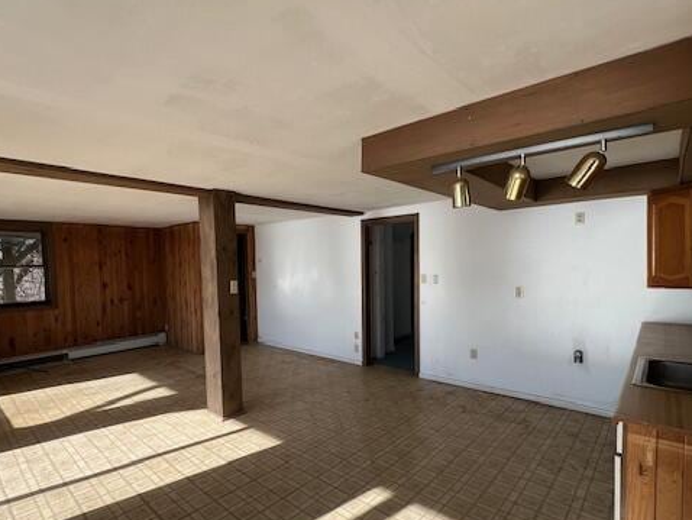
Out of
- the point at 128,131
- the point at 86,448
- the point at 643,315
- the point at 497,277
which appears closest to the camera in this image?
the point at 128,131

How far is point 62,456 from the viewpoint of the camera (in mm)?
2677

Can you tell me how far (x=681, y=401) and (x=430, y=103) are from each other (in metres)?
1.68

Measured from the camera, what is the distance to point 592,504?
2275 millimetres

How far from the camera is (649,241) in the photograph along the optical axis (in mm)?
2942

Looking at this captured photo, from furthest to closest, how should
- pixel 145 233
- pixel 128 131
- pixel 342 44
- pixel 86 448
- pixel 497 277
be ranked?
pixel 145 233, pixel 497 277, pixel 86 448, pixel 128 131, pixel 342 44

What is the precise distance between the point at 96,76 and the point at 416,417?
338 centimetres

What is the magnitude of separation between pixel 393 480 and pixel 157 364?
4.24 m

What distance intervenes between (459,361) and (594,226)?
1893 mm

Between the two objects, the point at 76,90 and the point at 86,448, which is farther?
the point at 86,448

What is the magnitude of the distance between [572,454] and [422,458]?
1.12 metres

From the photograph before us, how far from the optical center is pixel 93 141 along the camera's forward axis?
79.3 inches

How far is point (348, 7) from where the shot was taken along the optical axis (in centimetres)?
109

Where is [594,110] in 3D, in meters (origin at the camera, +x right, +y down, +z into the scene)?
(0.90, -0.54, 1.51)

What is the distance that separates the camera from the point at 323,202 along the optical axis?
14.3ft

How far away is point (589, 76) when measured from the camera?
1532 mm

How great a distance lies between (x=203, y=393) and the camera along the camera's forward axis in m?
4.11

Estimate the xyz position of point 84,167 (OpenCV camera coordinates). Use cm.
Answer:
(-178, -62, 250)

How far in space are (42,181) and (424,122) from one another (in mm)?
3025

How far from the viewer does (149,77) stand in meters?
1.39

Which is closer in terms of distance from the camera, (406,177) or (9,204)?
(406,177)

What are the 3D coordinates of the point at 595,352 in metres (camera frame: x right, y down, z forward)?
(2.26, 0.87, 3.64)

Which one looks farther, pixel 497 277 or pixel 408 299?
pixel 408 299
